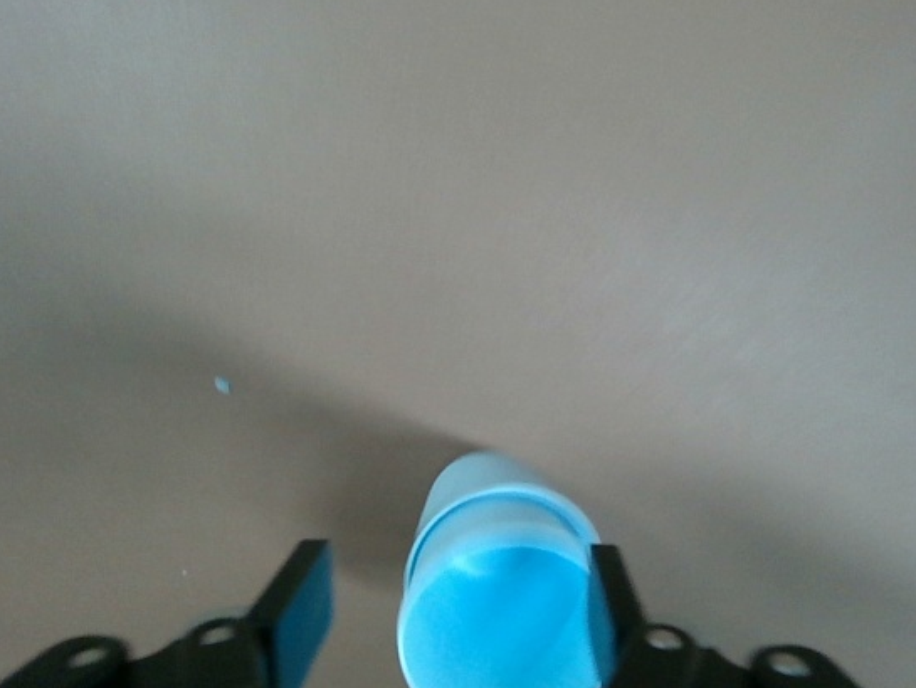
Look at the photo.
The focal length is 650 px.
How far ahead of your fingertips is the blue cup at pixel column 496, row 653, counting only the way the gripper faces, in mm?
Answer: 67 mm.
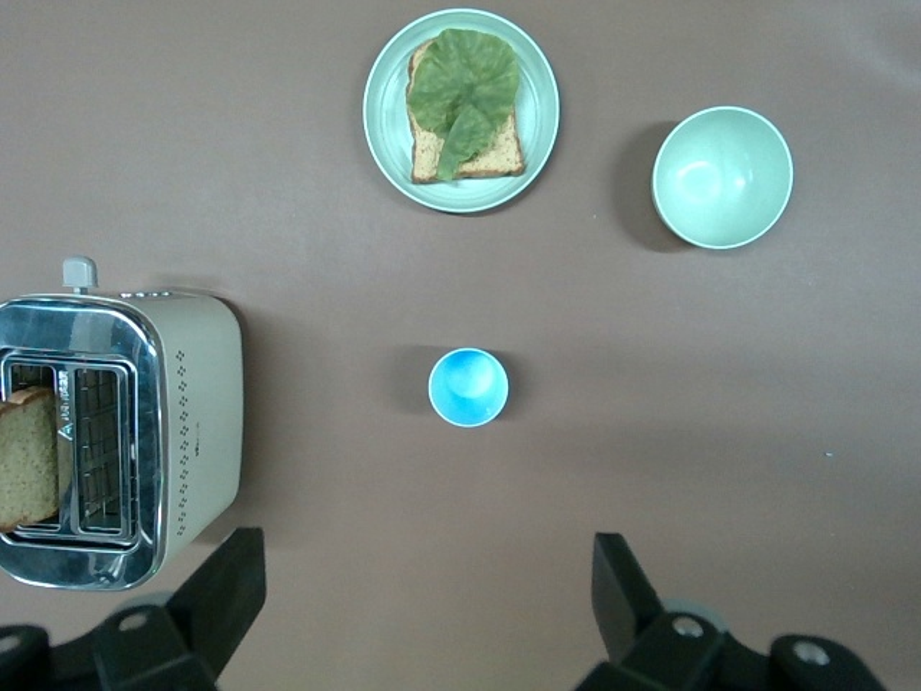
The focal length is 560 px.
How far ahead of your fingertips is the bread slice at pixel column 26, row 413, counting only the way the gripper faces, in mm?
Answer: 268 mm.
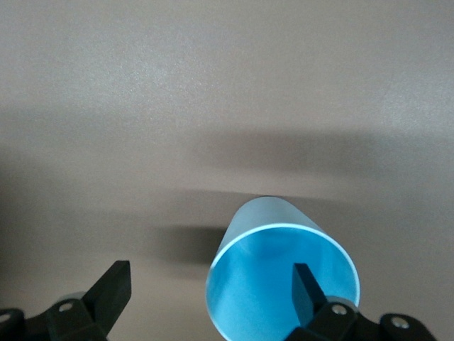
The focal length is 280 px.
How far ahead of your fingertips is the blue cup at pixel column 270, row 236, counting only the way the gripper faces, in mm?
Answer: 53 mm.
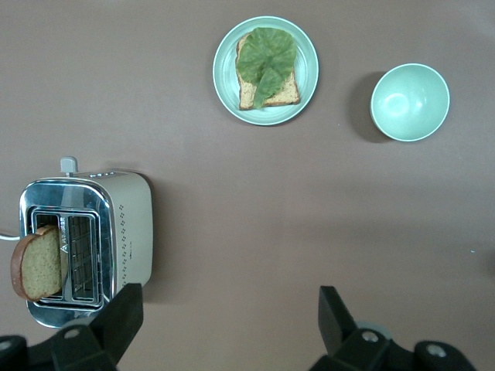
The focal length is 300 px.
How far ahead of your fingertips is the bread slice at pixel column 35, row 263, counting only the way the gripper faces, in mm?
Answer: 265 mm.
